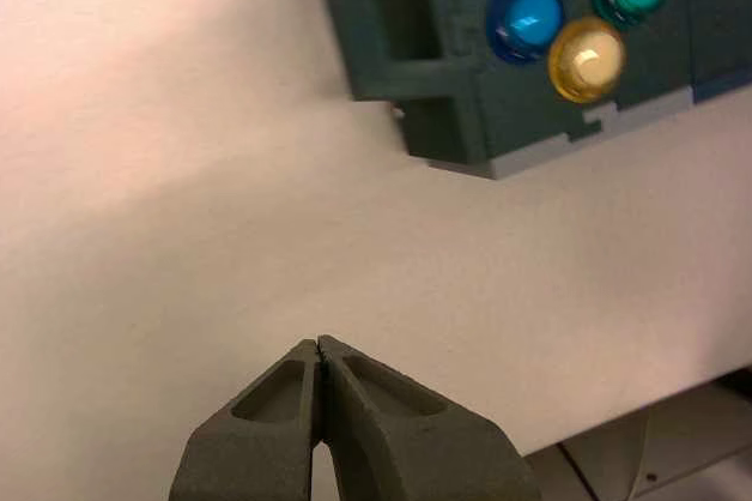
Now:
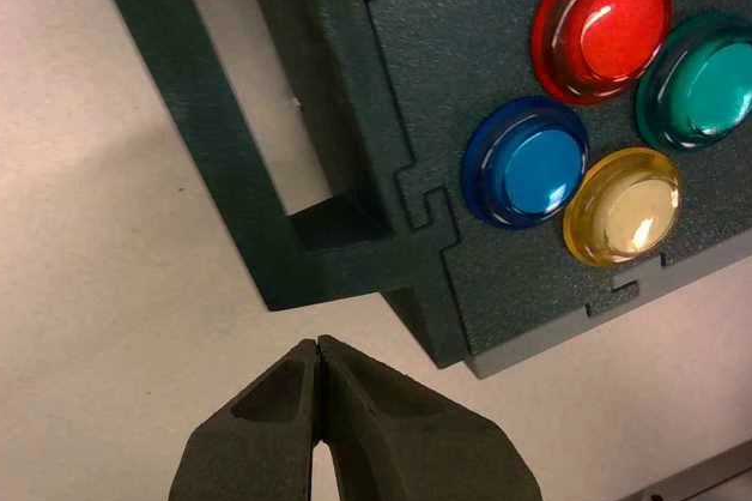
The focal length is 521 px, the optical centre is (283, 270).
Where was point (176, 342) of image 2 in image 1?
[261, 207]
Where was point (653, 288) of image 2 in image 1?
[612, 127]
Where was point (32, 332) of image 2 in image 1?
[158, 184]
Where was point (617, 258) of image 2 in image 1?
[586, 95]
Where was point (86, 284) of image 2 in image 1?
[203, 150]
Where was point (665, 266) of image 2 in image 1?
[619, 112]
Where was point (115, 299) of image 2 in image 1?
[222, 164]
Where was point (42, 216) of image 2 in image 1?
[182, 92]
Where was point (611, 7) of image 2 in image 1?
out of view
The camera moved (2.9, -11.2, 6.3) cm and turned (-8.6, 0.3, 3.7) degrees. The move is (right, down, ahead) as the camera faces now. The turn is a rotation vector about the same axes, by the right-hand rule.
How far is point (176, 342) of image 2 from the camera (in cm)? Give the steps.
In image 1: (261, 207)
Lens distortion: small
Without the rotation = (261, 207) rotated by (8.6, -0.3, -3.7) degrees = (251, 127)
Shift in y = 127 - 342 = -215 px
Pixels from centre = 127 - 270 = -143 px
Depth = (focal length · move down - pixels from centre · move ahead) / shift = (521 · (-11.2) - (-143) · 6.3) / (-215) = (-5835.2 - (-900.9)) / (-215) = -4934.3 / (-215) = 23.0 cm
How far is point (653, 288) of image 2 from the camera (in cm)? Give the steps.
In image 1: (612, 127)
Lens distortion: small
Without the rotation = (612, 127) rotated by (8.6, -0.3, -3.7) degrees = (614, 17)
Shift in y = 17 - 288 = -271 px
Pixels from centre = 17 - 270 = -253 px
Depth = (focal length · move down - pixels from centre · move ahead) / shift = (521 · (-11.2) - (-253) · 6.3) / (-271) = (-5835.2 - (-1593.9)) / (-271) = -4241.3 / (-271) = 15.7 cm
